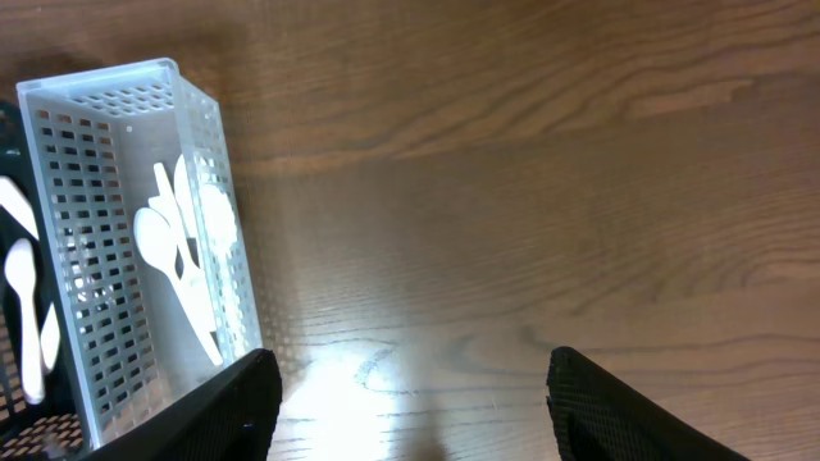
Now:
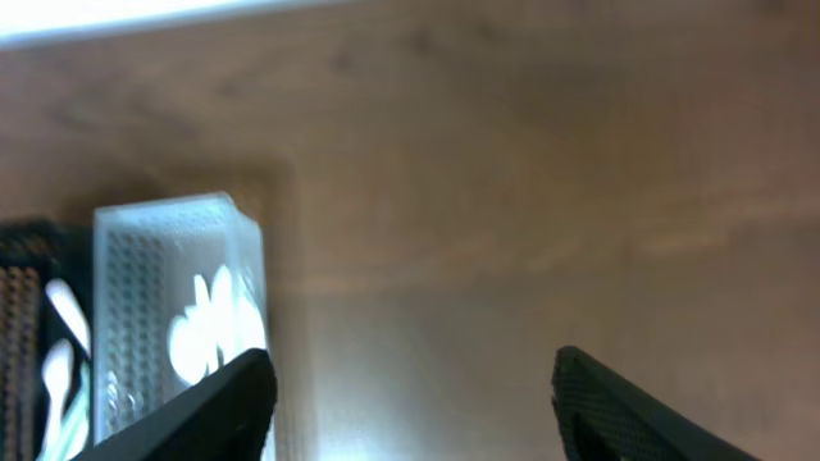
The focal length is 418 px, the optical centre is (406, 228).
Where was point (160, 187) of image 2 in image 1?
[96, 63]
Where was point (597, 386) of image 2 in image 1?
on the gripper
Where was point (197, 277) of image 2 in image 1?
[158, 164]
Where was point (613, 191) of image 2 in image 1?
[609, 49]
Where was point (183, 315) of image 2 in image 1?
[148, 207]
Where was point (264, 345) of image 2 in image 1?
[236, 233]
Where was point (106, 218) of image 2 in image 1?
[33, 94]
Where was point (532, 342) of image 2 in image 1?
[517, 217]
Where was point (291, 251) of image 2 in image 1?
[255, 131]
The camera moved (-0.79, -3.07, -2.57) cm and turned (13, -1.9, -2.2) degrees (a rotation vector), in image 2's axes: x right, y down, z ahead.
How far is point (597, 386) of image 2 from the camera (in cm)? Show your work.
Same point in image 1: it moves with the camera, so can't triangulate
Depth by eye ≈ 7.4 cm
